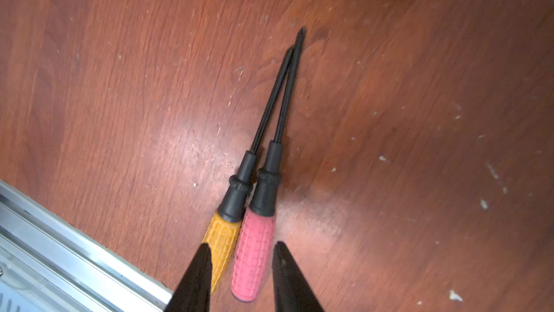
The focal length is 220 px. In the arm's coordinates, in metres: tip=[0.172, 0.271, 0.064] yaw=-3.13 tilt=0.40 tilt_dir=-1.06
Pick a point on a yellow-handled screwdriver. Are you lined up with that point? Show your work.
Yellow-handled screwdriver: pixel (223, 231)
Going straight down, the gripper lands at: (261, 213)
Error right in the image: about -0.024 m
Error up in the image: about -0.013 m
Image right, in the arm's axes = (cos(yaw), sin(yaw)) = (cos(-3.13), sin(-3.13)) = (-1.000, -0.012)
Image up, in the arm's axes = (-sin(yaw), cos(yaw)) = (0.012, -1.000)
Move = error right * image right + error up * image up = -0.024 * (-1.000, -0.012) + (-0.013) * (0.012, -1.000) = (0.024, 0.013) m
Goal = tip + move = (0.172, 0.271) + (0.024, 0.013) = (0.196, 0.284) m
Distance to move = sqrt(0.024^2 + 0.013^2) = 0.027 m
Lined up (within 0.02 m)? 0.027 >= 0.02, so no
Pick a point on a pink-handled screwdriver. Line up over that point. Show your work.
Pink-handled screwdriver: pixel (253, 250)
Going straight down, the gripper lands at: (261, 213)
Error right in the image: about -0.004 m
Error up in the image: about -0.021 m
Image right, in the arm's axes = (cos(yaw), sin(yaw)) = (cos(-3.13), sin(-3.13)) = (-1.000, -0.012)
Image up, in the arm's axes = (-sin(yaw), cos(yaw)) = (0.012, -1.000)
Move = error right * image right + error up * image up = -0.004 * (-1.000, -0.012) + (-0.021) * (0.012, -1.000) = (0.004, 0.021) m
Goal = tip + move = (0.172, 0.271) + (0.004, 0.021) = (0.176, 0.292) m
Distance to move = sqrt(0.004^2 + 0.021^2) = 0.021 m
Lined up to begin with (within 0.02 m)? 0.021 >= 0.02, so no
